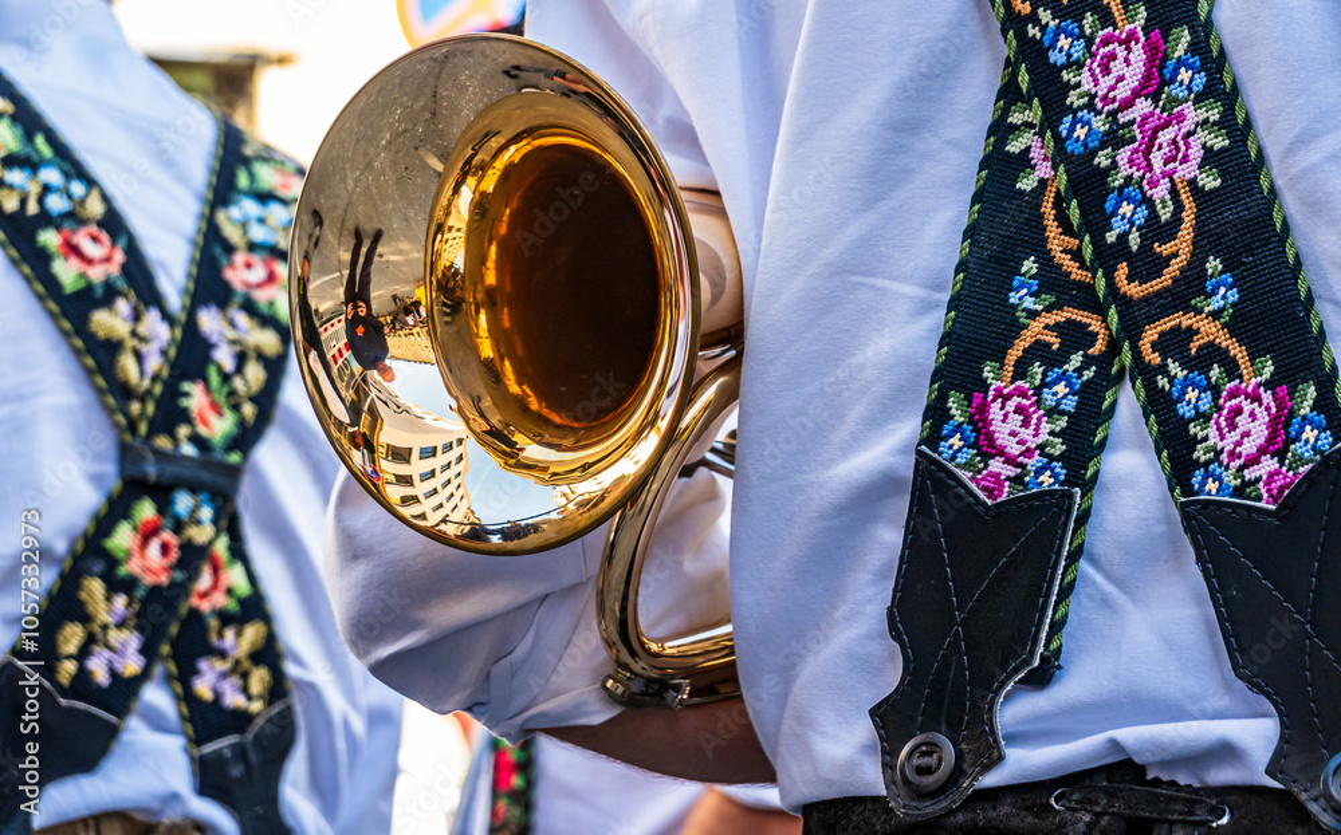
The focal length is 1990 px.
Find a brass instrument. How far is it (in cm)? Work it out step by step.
Location: (515, 325)
Endpoints: (413, 51), (676, 705)
Apparent size = √((676 - 413)² + (705 - 51)²) = 705 px
True size ≈ 25.3 cm
Distance = focal length × true size / apparent size = 1990 × 25.3 / 705 = 71.4 cm
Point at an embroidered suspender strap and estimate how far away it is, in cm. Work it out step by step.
Location: (994, 477)
Endpoints: (946, 810), (1021, 91)
Apparent size = √((1021 - 946)² + (810 - 91)²) = 723 px
True size ≈ 22.4 cm
Distance = focal length × true size / apparent size = 1990 × 22.4 / 723 = 61.7 cm
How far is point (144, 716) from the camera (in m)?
0.99
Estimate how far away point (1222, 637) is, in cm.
58.3
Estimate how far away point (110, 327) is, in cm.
101.3
